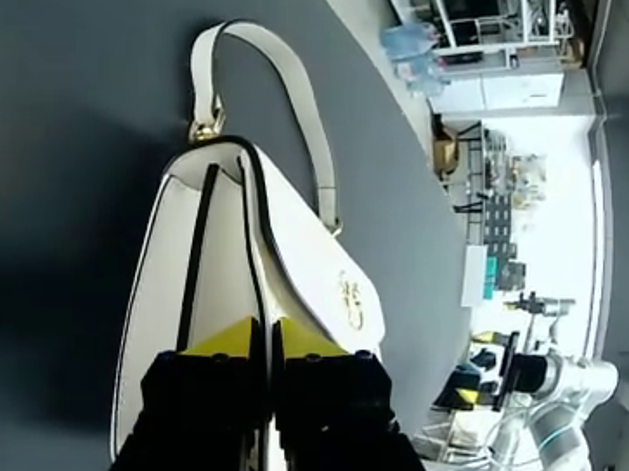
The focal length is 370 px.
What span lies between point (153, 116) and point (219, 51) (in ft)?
0.22

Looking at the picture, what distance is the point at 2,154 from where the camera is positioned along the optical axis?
0.310 feet

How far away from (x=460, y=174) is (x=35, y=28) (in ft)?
19.84

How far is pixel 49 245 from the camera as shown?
4.55 inches

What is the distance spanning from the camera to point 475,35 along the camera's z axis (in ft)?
12.18

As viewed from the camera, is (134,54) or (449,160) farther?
(449,160)

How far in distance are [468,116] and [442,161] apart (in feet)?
2.84

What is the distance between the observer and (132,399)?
0.12 metres

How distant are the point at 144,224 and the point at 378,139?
0.35m

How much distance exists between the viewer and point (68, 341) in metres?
0.12

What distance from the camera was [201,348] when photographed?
9.4 centimetres

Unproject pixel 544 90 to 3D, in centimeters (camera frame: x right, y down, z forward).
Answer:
(346.2, -194.4, 429.6)

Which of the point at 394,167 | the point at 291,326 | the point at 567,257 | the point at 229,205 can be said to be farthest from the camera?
the point at 567,257

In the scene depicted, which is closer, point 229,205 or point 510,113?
point 229,205

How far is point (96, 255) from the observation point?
0.14 meters

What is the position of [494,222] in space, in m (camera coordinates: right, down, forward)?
(2.834, -0.131, 5.266)

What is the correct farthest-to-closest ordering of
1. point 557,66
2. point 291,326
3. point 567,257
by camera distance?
point 567,257
point 557,66
point 291,326

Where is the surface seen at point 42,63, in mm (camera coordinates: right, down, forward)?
(-105, -66, 102)

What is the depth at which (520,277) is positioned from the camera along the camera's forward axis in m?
5.01

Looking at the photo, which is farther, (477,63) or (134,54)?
(477,63)

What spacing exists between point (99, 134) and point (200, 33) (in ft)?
0.29

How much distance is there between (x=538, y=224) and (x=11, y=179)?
20.911 feet

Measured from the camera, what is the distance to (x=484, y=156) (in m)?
5.39
